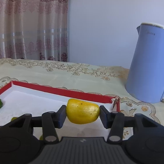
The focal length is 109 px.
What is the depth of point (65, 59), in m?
1.344
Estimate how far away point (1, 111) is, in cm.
21.5
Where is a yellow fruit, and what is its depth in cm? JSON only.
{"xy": [82, 113], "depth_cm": 12.4}
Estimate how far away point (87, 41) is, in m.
1.118
